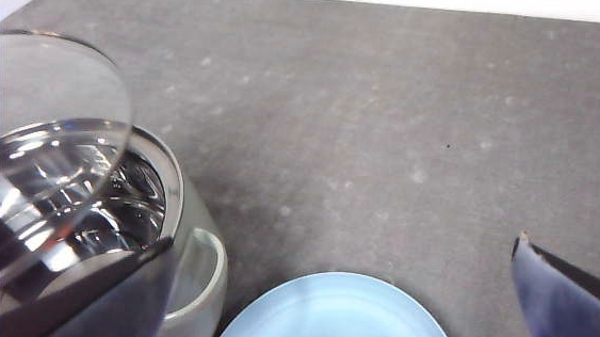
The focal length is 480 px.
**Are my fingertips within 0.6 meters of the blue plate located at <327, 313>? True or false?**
true

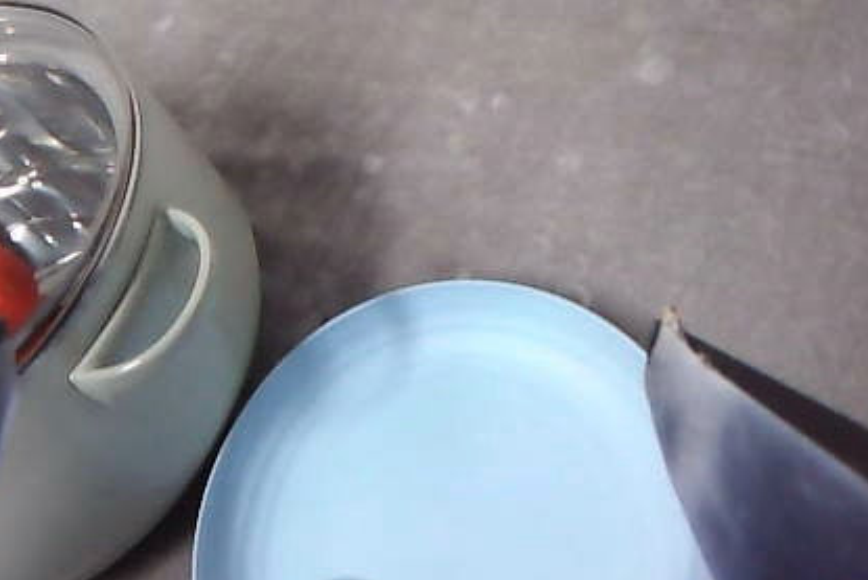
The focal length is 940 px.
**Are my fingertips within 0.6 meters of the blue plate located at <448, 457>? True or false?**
true

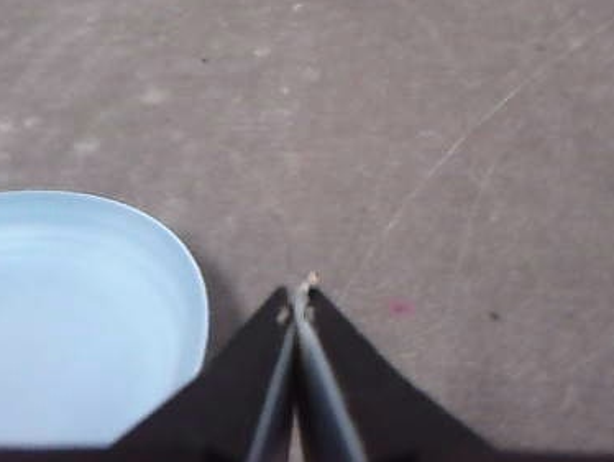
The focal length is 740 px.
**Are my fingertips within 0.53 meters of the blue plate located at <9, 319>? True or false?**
true

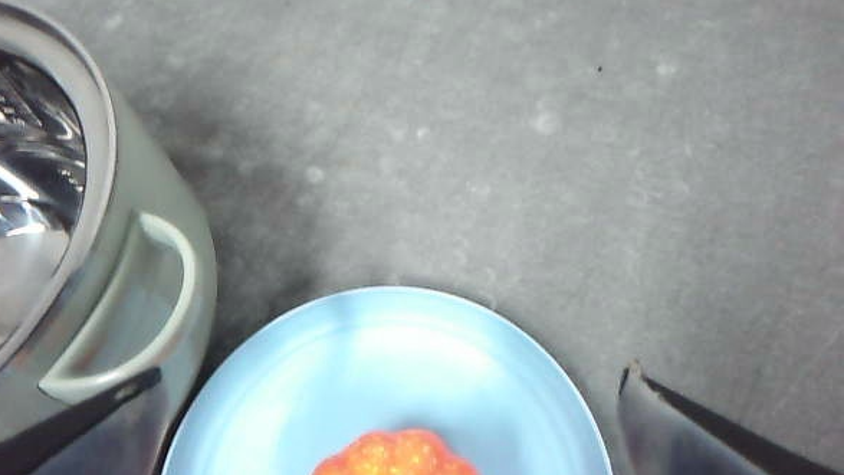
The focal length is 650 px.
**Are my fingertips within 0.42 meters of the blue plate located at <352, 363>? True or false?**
true

